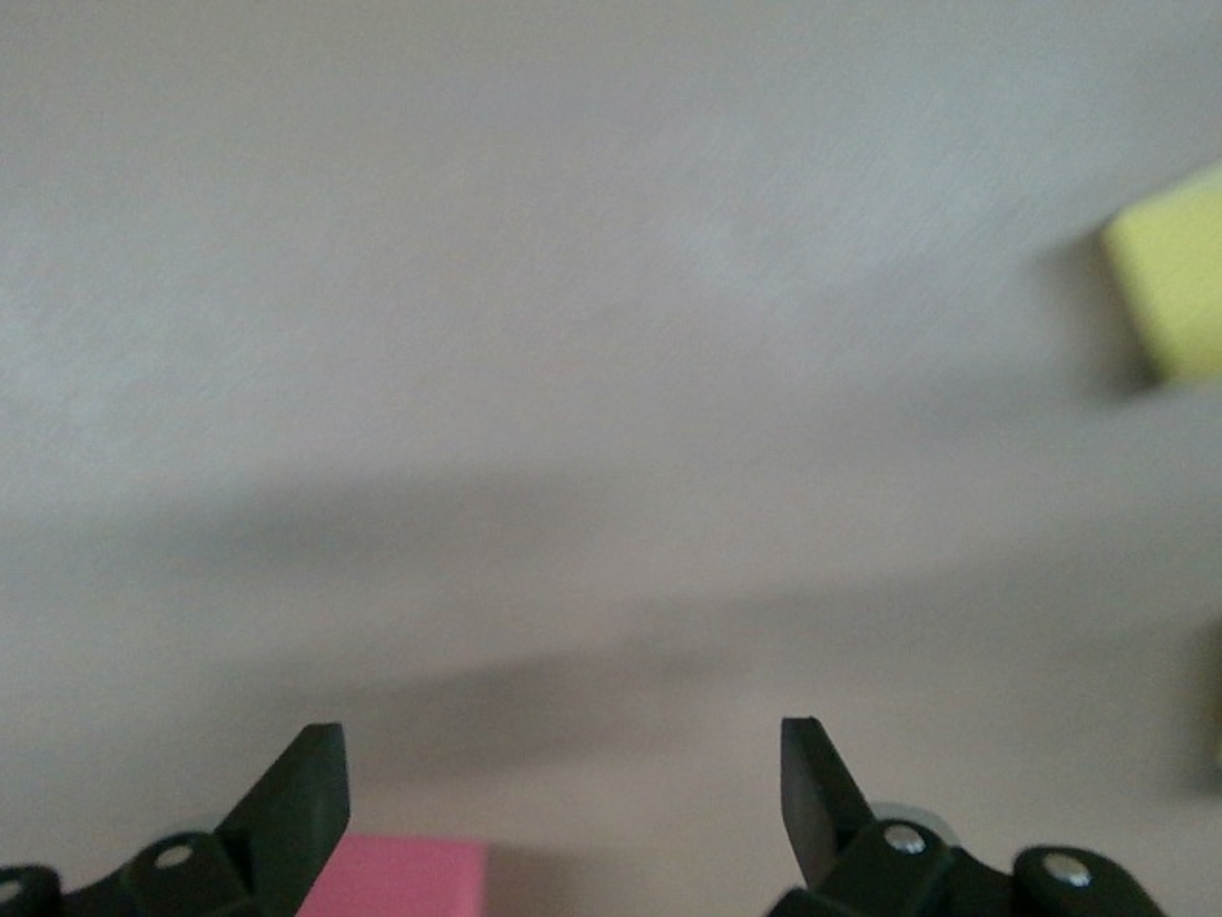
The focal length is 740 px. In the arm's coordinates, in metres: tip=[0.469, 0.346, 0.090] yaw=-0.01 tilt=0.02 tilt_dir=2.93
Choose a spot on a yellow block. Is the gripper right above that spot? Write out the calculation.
Yellow block: pixel (1165, 243)
Spot straight below the gripper: (585, 604)
Gap right in the picture ≈ 0.190 m
Gap up in the picture ≈ 0.118 m
Picture right, in the arm's axes = (cos(yaw), sin(yaw)) = (cos(-0.01), sin(-0.01)) = (1.000, -0.010)
Picture up, in the arm's axes = (-sin(yaw), cos(yaw)) = (0.010, 1.000)
Move = gap right × picture right + gap up × picture up = 0.190 × (1.000, -0.010) + 0.118 × (0.010, 1.000) = (0.191, 0.116) m
Target = tip + move = (0.469, 0.346) + (0.191, 0.116) = (0.660, 0.462) m
Length of the move = √(0.191² + 0.116²) = 0.223 m
Lined up (within 0.02 m)? 0.223 ≥ 0.02, so no
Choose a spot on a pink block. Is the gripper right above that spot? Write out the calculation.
Pink block: pixel (375, 877)
Spot straight below the gripper: (585, 604)
Gap right in the picture ≈ -0.075 m
Gap up in the picture ≈ -0.094 m
Picture right, in the arm's axes = (cos(yaw), sin(yaw)) = (cos(-0.01), sin(-0.01)) = (1.000, -0.010)
Picture up, in the arm's axes = (-sin(yaw), cos(yaw)) = (0.010, 1.000)
Move = gap right × picture right + gap up × picture up = -0.075 × (1.000, -0.010) + (-0.094) × (0.010, 1.000) = (-0.076, -0.093) m
Target = tip + move = (0.469, 0.346) + (-0.076, -0.093) = (0.393, 0.253) m
Length of the move = √((-0.076)² + (-0.093)²) = 0.120 m
Lined up (within 0.02 m)? 0.120 ≥ 0.02, so no
